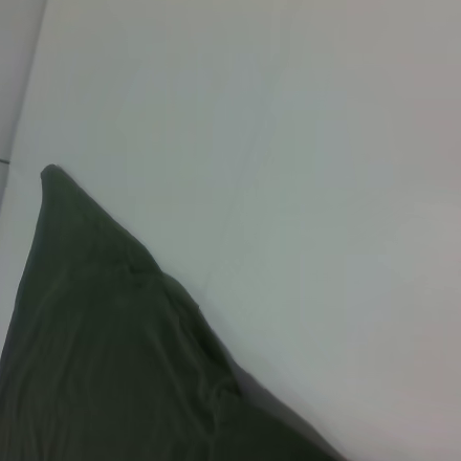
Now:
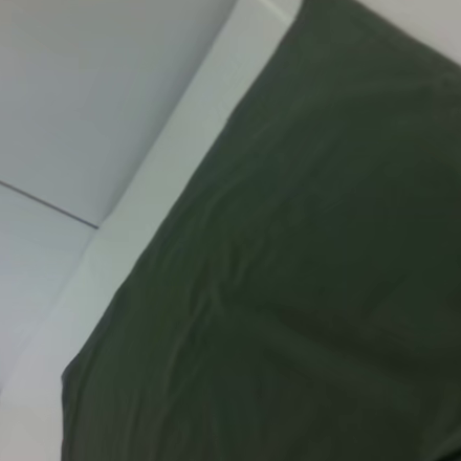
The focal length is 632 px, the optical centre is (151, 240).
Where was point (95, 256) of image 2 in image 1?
out of view
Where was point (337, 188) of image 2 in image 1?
[92, 365]
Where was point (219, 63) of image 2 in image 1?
[3, 240]
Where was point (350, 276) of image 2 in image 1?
[112, 454]
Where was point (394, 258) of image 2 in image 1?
[133, 433]
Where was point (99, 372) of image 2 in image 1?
out of view
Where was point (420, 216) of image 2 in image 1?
[141, 391]
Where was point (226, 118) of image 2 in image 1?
[15, 297]
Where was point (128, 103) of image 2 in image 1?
out of view
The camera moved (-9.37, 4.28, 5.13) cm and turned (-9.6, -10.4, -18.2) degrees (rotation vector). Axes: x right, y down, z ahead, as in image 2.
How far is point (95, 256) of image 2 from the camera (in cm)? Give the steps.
Same point in image 1: out of view, so can't triangulate
Estimated depth ≈ 92.1 cm
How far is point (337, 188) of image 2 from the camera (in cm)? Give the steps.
Same point in image 1: (92, 365)
Lens distortion: small
With the camera's turn undone = (92, 365) rotated by (9.6, 10.4, 18.2) degrees = (187, 253)
Parallax in x = 187 - 337 = -150 px
Pixels from centre = 187 - 151 = 36 px
Depth = (focal length · move right - pixels from centre · move ahead) / parallax = (632 · (-9.37) - 36 · 5.13) / (-150) = (-5921.84 - 184.68) / (-150) = -6106.52 / (-150) = 40.7 cm
